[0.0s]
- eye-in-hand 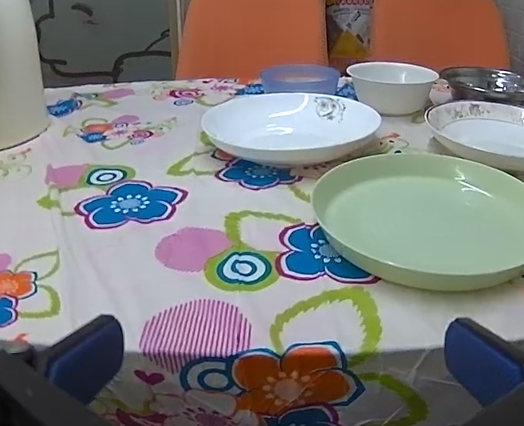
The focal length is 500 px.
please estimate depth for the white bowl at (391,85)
About 0.541 meters.
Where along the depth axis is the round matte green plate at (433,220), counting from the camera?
About 0.358 meters.
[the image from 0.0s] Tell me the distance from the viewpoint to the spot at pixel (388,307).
About 0.276 meters.
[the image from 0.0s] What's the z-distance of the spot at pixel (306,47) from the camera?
About 1.101 meters.
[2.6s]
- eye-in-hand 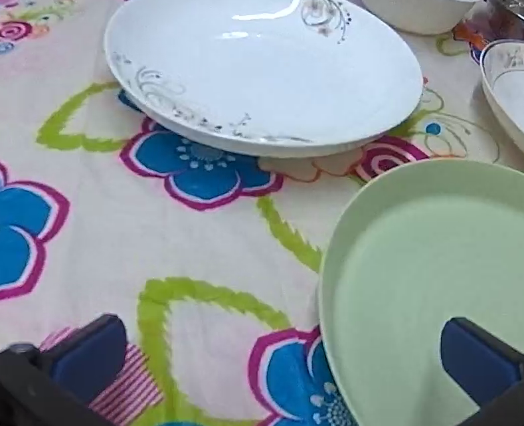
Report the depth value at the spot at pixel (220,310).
About 0.185 meters.
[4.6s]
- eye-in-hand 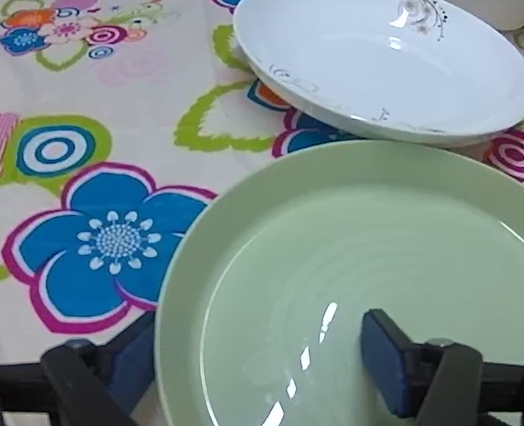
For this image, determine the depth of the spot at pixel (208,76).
About 0.269 meters.
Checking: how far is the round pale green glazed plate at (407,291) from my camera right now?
About 0.170 meters.
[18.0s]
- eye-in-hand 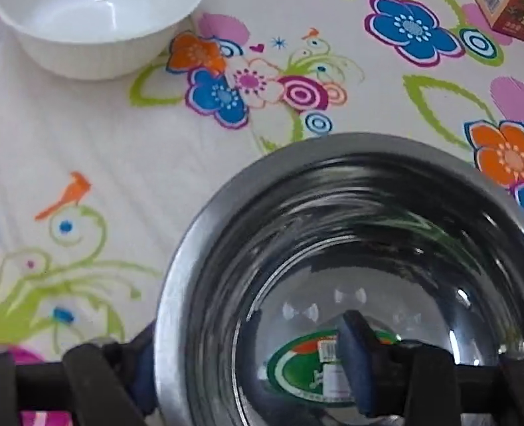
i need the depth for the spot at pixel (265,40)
About 0.293 meters.
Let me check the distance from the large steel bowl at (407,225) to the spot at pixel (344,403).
About 0.065 meters.
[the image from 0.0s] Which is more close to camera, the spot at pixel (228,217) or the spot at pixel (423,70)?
The spot at pixel (228,217).
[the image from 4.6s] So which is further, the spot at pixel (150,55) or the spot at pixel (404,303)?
The spot at pixel (150,55).
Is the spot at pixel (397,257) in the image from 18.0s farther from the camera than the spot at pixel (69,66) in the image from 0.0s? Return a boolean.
False
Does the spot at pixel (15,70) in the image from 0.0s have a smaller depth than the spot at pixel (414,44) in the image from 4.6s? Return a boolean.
False
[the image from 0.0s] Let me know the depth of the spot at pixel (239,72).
About 1.145 meters.
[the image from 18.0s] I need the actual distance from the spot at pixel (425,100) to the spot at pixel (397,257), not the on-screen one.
About 0.170 meters.
